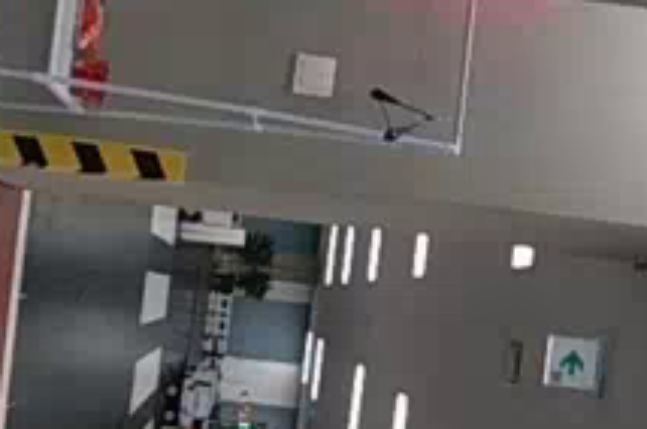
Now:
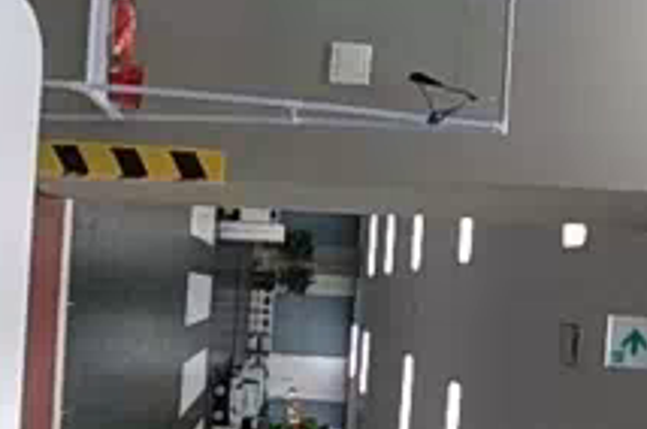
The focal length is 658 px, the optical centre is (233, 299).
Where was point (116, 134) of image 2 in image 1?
[77, 128]
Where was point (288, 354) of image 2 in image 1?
[242, 358]
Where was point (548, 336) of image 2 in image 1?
[494, 353]
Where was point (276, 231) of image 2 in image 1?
[237, 234]
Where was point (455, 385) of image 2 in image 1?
[402, 396]
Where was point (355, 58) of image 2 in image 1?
[319, 71]
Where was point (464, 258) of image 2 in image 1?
[418, 272]
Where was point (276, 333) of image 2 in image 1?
[232, 336]
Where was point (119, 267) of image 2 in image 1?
[75, 262]
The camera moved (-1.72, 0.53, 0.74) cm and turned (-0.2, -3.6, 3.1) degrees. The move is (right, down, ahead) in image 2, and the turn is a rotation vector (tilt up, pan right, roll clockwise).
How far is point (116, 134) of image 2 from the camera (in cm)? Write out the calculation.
In image 1: (77, 128)
Lens distortion: small
With the camera's turn undone = (77, 128) rotated by (0.2, 3.6, -3.1) degrees = (111, 135)
Parallax in x = 111 - 116 = -5 px, too small to triangulate
Estimated depth ≈ 202.3 cm
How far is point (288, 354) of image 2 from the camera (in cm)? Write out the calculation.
In image 1: (242, 358)
Lens distortion: small
With the camera's turn undone = (242, 358) rotated by (0.2, 3.6, -3.1) degrees = (287, 354)
Parallax in x = 287 - 288 = -1 px, too small to triangulate
Estimated depth ≈ 1079.1 cm
